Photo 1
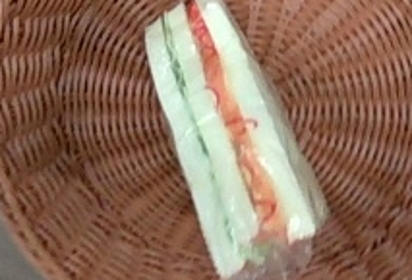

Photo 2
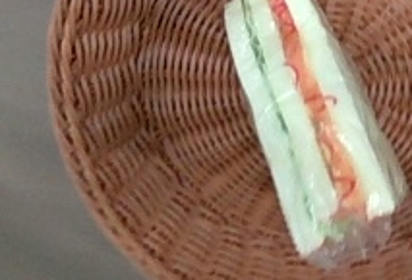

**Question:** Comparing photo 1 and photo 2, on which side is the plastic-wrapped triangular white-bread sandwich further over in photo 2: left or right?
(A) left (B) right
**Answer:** (B) right

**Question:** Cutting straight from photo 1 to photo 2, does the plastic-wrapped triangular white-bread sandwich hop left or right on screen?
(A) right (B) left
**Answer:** (A) right

